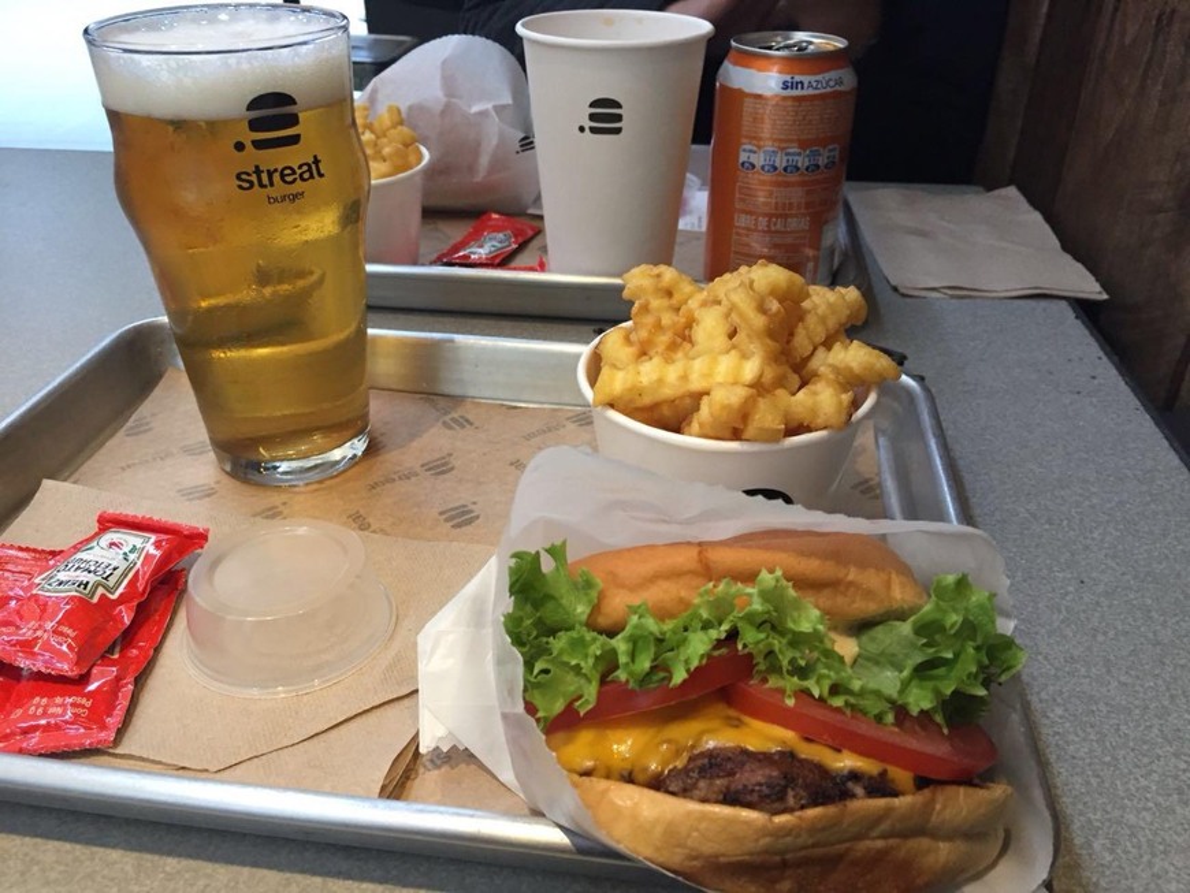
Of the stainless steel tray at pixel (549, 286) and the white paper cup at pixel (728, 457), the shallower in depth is the white paper cup.
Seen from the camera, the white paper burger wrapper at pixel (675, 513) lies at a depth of 37.7 centimeters.
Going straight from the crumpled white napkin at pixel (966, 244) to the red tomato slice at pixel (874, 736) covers 41.7 centimeters.
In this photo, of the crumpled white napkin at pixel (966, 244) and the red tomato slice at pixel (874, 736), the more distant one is the crumpled white napkin.
